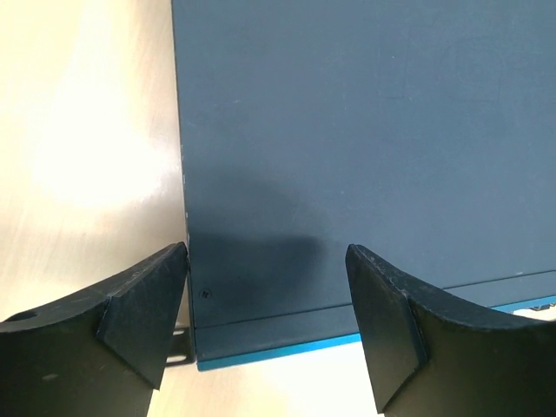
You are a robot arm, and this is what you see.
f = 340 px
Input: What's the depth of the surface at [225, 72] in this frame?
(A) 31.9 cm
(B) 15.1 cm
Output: B
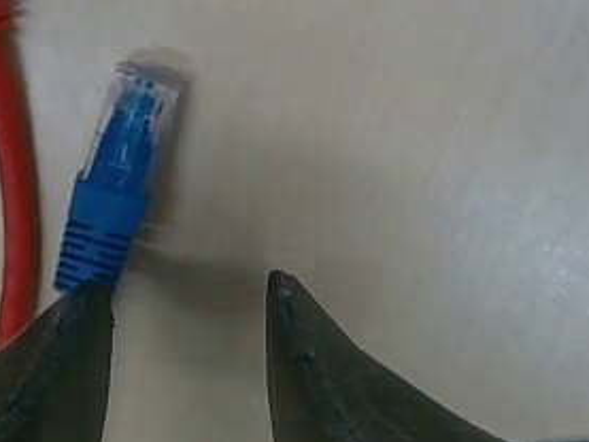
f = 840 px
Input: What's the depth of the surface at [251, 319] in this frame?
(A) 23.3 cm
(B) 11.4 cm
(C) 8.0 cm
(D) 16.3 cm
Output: D
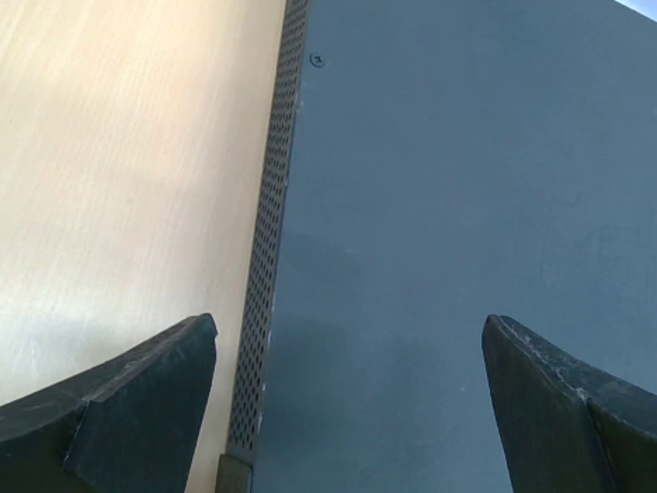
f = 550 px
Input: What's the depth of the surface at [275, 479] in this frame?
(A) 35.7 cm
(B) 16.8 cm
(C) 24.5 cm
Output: B
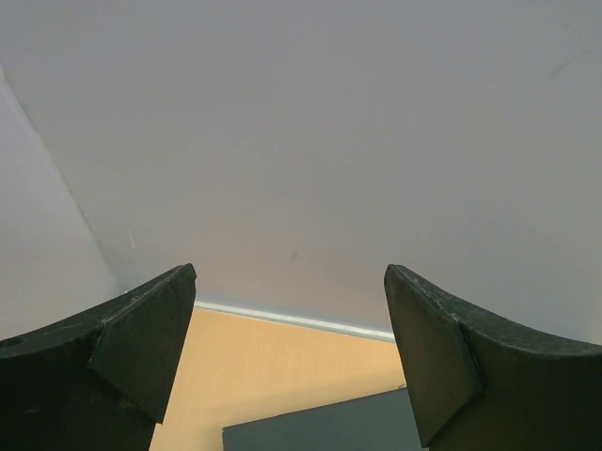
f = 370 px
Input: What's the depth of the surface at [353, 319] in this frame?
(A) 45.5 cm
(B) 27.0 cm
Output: A
